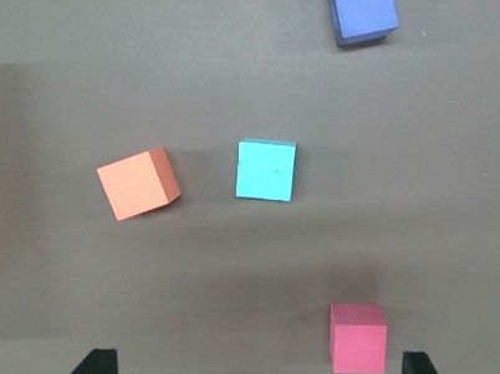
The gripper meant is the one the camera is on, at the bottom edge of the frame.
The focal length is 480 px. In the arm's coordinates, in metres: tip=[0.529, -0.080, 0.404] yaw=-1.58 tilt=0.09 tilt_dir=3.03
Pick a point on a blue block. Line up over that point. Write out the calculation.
Blue block: pixel (365, 16)
Where the gripper would land: (285, 181)
Error right in the image ≈ 0.082 m
Error up in the image ≈ 0.167 m
Image right, in the arm's axes = (cos(yaw), sin(yaw)) = (cos(-1.58), sin(-1.58)) = (-0.009, -1.000)
Image up, in the arm's axes = (-sin(yaw), cos(yaw)) = (1.000, -0.009)
Move = error right × image right + error up × image up = 0.082 × (-0.009, -1.000) + 0.167 × (1.000, -0.009) = (0.166, -0.084) m
Target = tip + move = (0.529, -0.080) + (0.166, -0.084) = (0.695, -0.164) m
Length of the move = √(0.166² + (-0.084)²) = 0.186 m
Already lined up (within 0.02 m)? 0.186 ≥ 0.02, so no
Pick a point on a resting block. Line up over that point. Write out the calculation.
Resting block: pixel (358, 329)
Where the gripper would land: (285, 181)
Error right in the image ≈ 0.078 m
Error up in the image ≈ -0.168 m
Image right, in the arm's axes = (cos(yaw), sin(yaw)) = (cos(-1.58), sin(-1.58)) = (-0.009, -1.000)
Image up, in the arm's axes = (-sin(yaw), cos(yaw)) = (1.000, -0.009)
Move = error right × image right + error up × image up = 0.078 × (-0.009, -1.000) + (-0.168) × (1.000, -0.009) = (-0.169, -0.076) m
Target = tip + move = (0.529, -0.080) + (-0.169, -0.076) = (0.360, -0.156) m
Length of the move = √((-0.169)² + (-0.076)²) = 0.185 m
Already lined up (within 0.02 m)? 0.185 ≥ 0.02, so no
